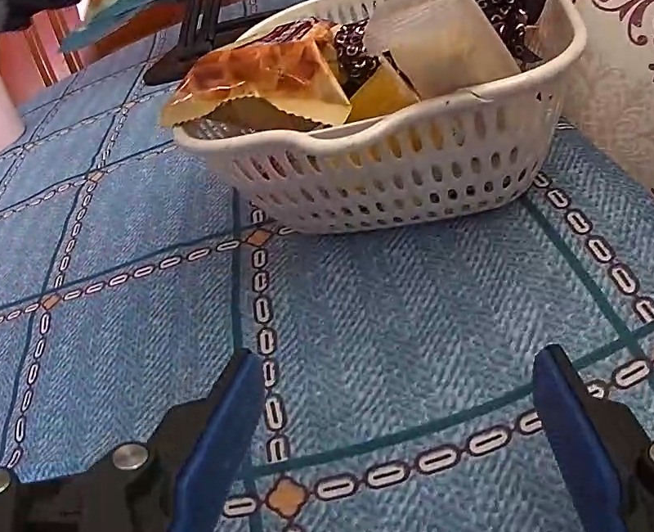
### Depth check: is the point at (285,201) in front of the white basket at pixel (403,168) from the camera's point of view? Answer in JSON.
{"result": false}

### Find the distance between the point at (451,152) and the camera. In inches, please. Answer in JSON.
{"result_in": 6.1}

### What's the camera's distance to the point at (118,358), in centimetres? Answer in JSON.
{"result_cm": 20.3}

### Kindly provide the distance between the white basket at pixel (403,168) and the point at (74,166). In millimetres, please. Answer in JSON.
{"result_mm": 315}

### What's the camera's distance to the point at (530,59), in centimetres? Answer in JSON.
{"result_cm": 17.9}

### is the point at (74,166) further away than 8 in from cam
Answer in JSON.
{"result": true}

